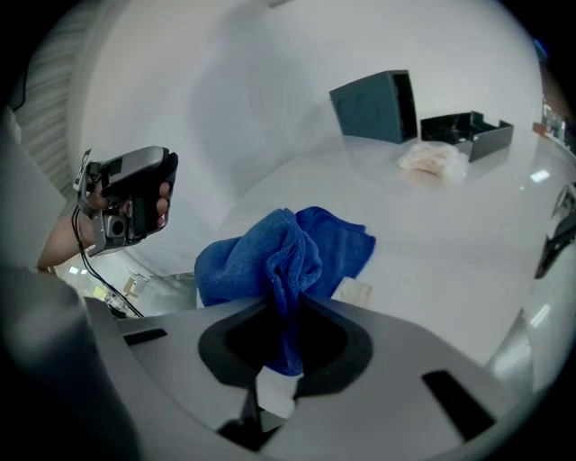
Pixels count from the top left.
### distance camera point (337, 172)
Close to 243 millimetres.

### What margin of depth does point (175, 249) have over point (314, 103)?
Point (175, 249) sits 825 millimetres further back.

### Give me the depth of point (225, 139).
Depth: 457 millimetres.

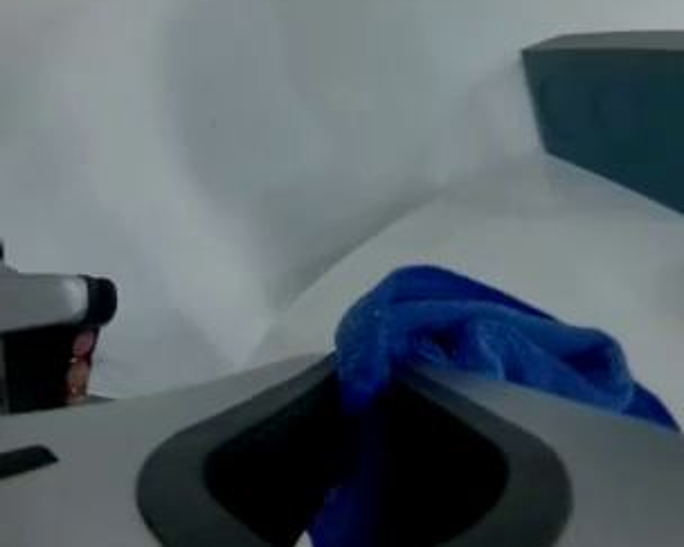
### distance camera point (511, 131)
Close to 421 millimetres.

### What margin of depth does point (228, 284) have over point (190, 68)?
Point (228, 284) sits 318 millimetres further back.

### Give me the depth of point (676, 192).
Depth: 210 millimetres.

